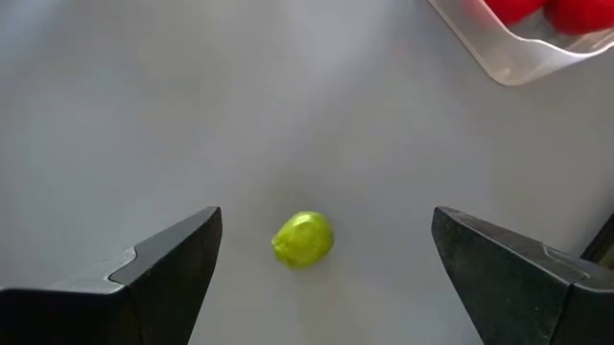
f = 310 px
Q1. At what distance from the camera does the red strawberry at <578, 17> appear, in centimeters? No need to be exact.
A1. The depth is 25 centimeters.

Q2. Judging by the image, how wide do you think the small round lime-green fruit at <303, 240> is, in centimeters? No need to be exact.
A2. It measures about 5 centimeters.

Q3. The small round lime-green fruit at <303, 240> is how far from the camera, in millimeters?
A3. It's roughly 250 millimeters from the lens.

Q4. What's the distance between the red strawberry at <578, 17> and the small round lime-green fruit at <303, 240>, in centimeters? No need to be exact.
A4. That's roughly 29 centimeters.

